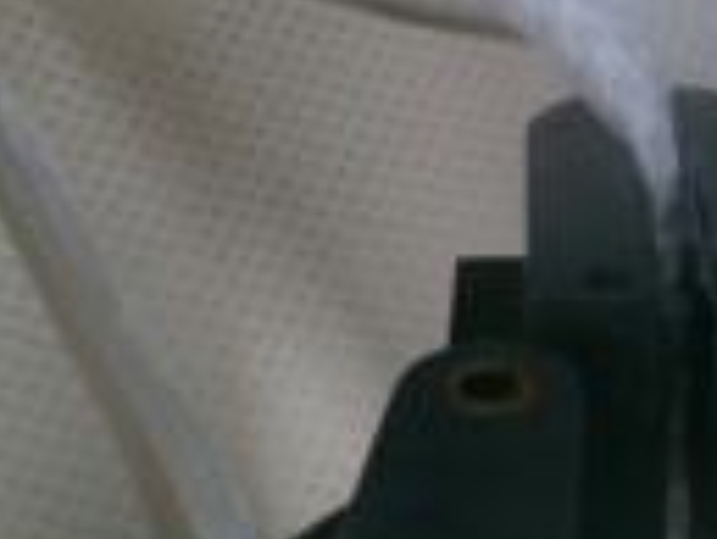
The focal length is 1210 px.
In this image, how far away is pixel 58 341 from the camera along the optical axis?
0.202 m

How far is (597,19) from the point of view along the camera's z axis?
11.7cm

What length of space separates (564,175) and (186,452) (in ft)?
0.411

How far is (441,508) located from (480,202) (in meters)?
0.131

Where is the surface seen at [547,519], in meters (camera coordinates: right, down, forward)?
(0.010, 0.012, 0.062)

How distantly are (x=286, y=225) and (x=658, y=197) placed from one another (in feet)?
0.391

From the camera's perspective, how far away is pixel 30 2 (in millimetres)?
204

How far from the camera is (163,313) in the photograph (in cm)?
21.5

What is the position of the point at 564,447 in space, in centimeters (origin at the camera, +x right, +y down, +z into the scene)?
(1.1, 1.0, 6.7)

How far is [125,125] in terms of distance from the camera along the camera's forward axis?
21.0 cm

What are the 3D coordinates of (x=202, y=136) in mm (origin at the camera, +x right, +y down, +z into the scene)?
(-25, -23, 208)

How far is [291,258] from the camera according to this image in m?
0.209

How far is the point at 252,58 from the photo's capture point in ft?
0.653

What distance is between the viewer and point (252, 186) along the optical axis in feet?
0.685

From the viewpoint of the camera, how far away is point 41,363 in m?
0.202
